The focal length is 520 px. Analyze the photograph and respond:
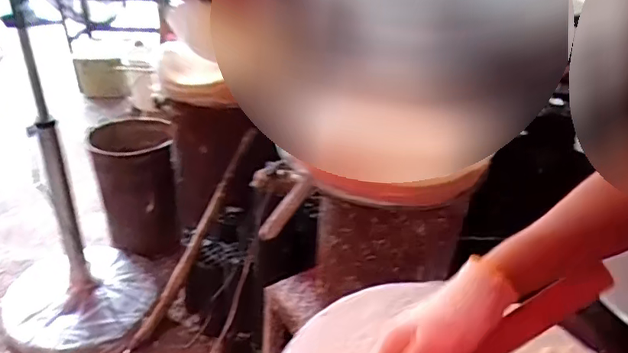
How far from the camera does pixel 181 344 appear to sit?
158.4cm

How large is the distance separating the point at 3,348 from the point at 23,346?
0.07m

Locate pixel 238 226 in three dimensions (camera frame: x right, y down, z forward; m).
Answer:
(-0.225, 0.150, 1.562)

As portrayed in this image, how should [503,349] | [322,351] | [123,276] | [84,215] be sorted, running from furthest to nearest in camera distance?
[84,215] > [123,276] > [322,351] > [503,349]

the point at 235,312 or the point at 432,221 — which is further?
the point at 235,312

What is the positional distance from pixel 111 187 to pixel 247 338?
72.9cm

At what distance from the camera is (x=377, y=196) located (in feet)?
2.73

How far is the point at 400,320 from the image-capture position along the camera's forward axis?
1.456ft

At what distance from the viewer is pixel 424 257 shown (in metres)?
0.96

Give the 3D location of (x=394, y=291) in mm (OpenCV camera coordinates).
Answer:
(101, 145, 657)

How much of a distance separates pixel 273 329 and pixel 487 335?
869 millimetres

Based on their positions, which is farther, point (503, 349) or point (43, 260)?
point (43, 260)

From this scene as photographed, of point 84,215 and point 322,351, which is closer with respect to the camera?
point 322,351

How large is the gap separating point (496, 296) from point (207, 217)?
127.5cm

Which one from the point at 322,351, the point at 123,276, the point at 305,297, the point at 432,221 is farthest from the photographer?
the point at 123,276

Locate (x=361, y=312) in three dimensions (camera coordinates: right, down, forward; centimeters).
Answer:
(5.6, 16.1, 61.7)

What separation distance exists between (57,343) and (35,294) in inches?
9.60

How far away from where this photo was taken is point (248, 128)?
150.8cm

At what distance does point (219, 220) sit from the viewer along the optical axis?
157.4 cm

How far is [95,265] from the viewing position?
5.761 feet

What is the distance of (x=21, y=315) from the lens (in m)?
1.61

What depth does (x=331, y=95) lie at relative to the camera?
1304 mm

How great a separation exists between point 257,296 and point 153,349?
0.41 m
